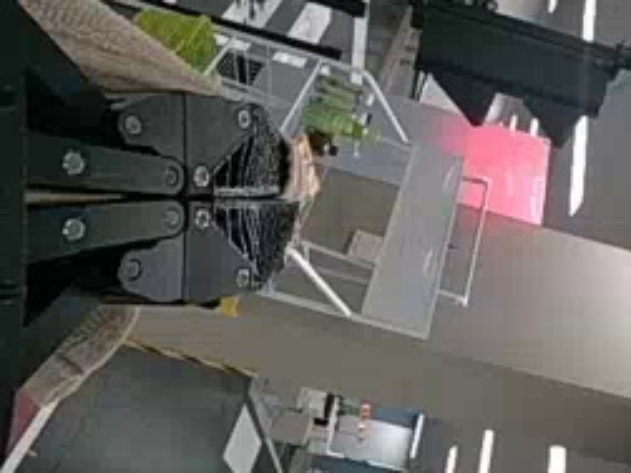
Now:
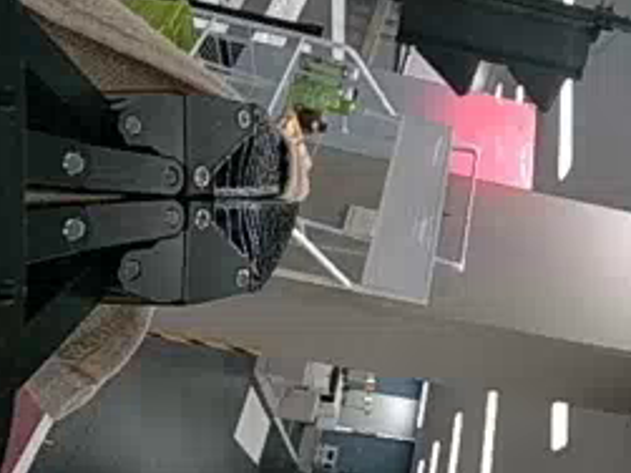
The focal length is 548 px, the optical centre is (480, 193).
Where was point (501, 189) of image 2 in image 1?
[510, 223]
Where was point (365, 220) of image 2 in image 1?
[370, 247]
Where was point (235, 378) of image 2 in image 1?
[228, 397]
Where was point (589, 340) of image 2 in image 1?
[592, 385]
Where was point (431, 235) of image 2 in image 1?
[435, 266]
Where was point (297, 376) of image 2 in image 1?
[292, 397]
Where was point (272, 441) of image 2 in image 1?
[262, 463]
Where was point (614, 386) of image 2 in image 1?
[616, 434]
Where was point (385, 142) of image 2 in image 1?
[396, 168]
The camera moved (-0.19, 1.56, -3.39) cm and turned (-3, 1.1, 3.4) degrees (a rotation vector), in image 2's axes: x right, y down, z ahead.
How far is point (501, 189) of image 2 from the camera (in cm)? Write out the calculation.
In image 1: (510, 223)
Lens distortion: small
Without the rotation = (510, 223) rotated by (3, -1.1, -3.4) degrees = (500, 193)
Shift in y = 193 − 189 = 4 px, too small to triangulate
Estimated depth ≈ 246.1 cm
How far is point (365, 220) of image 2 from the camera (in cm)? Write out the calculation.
In image 1: (370, 247)
Lens distortion: small
Without the rotation = (370, 247) rotated by (3, -1.1, -3.4) degrees = (362, 225)
Shift in y = 225 − 220 = 5 px, too small to triangulate
Estimated depth ≈ 220.7 cm
